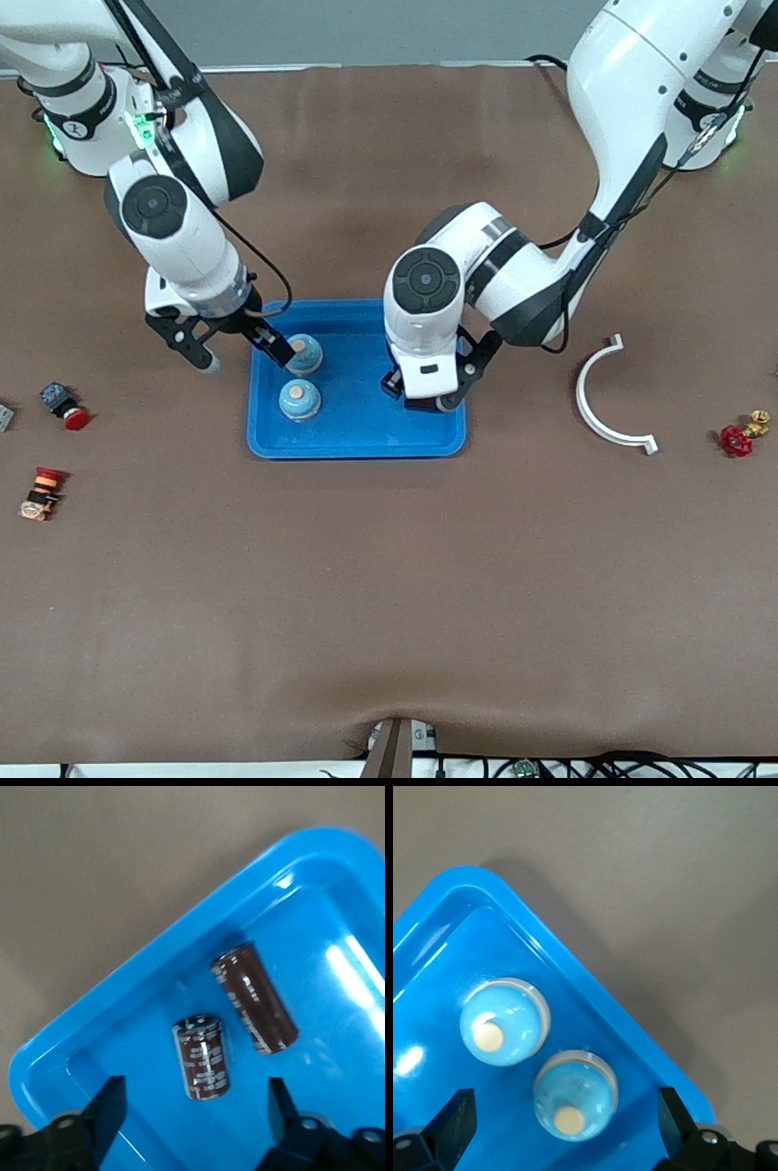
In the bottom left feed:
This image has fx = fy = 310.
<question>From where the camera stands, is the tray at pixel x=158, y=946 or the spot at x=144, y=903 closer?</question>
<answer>The tray at pixel x=158, y=946 is closer to the camera.</answer>
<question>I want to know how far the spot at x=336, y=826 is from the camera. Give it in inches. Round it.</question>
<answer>Maybe 7 inches.</answer>
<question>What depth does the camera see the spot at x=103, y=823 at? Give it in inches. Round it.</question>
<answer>Estimated at 8 inches.</answer>
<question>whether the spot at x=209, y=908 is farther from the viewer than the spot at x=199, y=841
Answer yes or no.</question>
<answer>No</answer>
